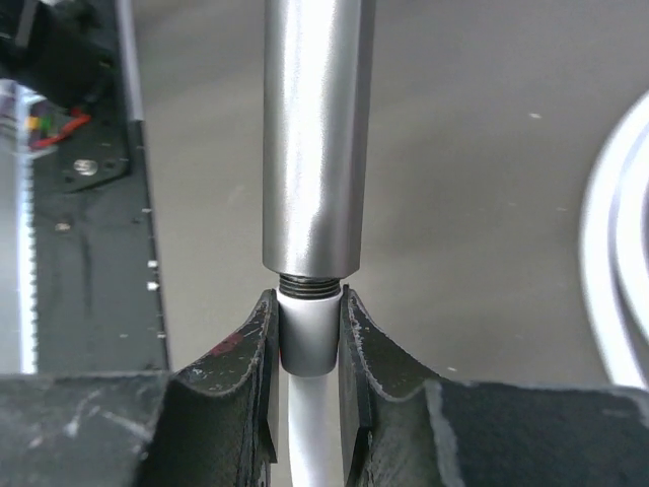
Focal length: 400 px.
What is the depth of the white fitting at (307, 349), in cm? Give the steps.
Actual span: about 2.5 cm
Opposite edges: (307, 377), (309, 300)
Span in pixels = sqrt((309 - 307)^2 + (377 - 300)^2) = 77 px
Depth = focal length * actual span / span in pixels = 400 * 2.5 / 77 = 13.0 cm
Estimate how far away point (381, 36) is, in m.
0.291
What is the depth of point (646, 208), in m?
0.216
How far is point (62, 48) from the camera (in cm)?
29.6
